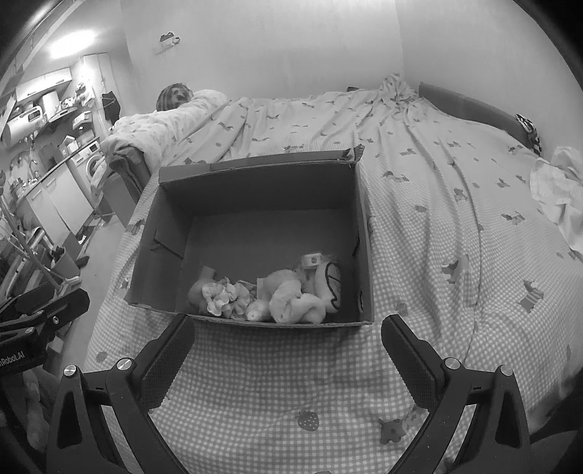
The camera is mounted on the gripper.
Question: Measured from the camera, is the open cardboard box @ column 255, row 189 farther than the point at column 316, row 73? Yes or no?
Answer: no

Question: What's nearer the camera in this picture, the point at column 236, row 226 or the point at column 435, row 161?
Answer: the point at column 236, row 226

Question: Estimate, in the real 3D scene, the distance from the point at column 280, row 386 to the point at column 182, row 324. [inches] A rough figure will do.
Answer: 7 inches

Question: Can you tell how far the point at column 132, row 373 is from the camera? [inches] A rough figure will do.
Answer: 2 inches

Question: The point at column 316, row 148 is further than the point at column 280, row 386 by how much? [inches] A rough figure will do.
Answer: 16 inches

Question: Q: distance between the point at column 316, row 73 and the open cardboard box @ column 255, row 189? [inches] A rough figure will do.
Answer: 62 inches

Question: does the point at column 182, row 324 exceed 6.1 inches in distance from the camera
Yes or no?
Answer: no

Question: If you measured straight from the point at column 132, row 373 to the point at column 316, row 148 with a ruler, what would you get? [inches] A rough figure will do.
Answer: 27 inches

